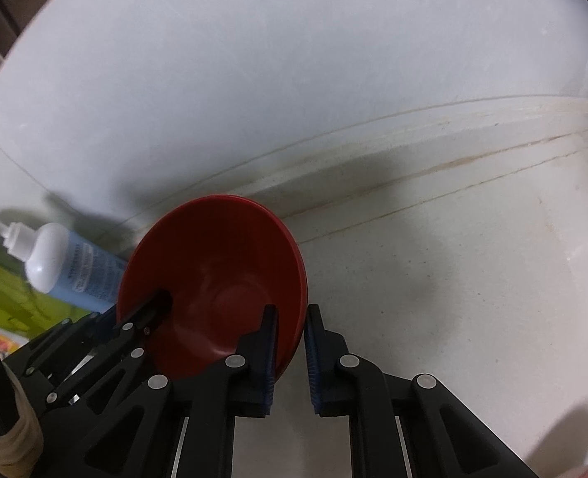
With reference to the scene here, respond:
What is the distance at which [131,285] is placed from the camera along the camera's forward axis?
0.452 ft

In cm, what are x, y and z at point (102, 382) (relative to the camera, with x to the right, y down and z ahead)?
(-7.9, 5.9, 7.0)

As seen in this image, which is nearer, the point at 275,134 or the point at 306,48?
the point at 306,48

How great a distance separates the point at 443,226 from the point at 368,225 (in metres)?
0.064

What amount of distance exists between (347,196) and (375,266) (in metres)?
0.067

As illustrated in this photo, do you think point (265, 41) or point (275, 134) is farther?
point (275, 134)

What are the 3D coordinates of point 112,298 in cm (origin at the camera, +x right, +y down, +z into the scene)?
(-16.0, 5.2, 18.0)

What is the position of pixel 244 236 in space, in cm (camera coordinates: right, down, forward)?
(-3.0, -0.1, 15.3)

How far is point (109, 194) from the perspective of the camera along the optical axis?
167mm

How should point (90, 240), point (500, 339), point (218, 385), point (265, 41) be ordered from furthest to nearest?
point (90, 240) → point (500, 339) → point (265, 41) → point (218, 385)

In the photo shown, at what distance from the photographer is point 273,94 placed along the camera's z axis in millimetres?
139

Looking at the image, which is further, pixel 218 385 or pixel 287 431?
pixel 287 431

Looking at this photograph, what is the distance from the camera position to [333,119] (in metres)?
0.164

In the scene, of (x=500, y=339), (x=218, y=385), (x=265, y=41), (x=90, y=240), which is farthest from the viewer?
(x=90, y=240)

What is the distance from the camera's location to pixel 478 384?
0.121m

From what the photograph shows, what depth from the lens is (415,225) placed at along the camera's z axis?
19.0cm

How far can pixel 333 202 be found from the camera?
0.712 feet

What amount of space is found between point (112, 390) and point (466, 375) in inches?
8.06

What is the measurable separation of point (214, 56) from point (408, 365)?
224 mm

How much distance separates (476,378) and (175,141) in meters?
0.264

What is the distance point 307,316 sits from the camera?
0.106 meters

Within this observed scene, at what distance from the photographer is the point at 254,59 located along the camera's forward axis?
117mm

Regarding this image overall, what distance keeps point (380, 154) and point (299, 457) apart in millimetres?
234
